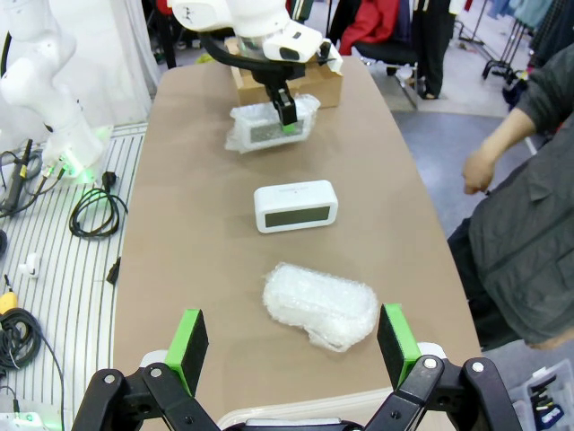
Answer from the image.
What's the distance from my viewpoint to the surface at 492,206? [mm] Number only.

600

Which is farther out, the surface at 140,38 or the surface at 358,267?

surface at 140,38

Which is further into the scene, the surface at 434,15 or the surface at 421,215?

surface at 434,15

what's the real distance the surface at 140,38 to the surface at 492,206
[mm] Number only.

2145

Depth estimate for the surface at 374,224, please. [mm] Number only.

582

